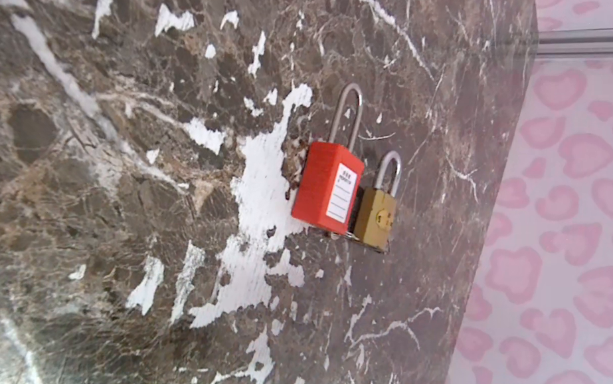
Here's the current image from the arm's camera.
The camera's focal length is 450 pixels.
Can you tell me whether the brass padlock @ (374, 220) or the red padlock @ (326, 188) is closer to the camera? the red padlock
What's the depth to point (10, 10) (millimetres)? 120 mm
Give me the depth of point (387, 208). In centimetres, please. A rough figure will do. 36 cm
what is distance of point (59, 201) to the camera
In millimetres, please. 142 mm
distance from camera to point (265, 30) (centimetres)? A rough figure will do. 22 cm
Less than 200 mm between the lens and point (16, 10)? yes
